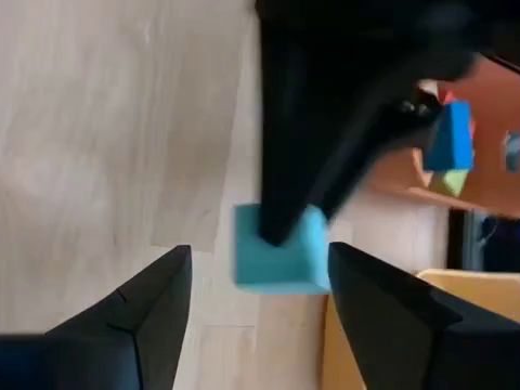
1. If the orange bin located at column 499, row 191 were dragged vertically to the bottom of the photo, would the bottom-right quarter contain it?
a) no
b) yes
b)
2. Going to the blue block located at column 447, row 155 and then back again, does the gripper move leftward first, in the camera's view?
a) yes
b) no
b)
